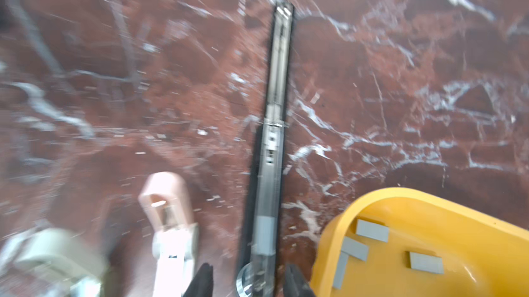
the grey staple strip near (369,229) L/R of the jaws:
right
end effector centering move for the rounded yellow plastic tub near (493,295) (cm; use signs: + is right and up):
(20, -9)
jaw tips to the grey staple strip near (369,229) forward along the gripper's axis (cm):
8
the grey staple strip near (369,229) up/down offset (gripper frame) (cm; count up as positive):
-5
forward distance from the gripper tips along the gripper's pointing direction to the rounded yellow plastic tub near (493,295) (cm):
4
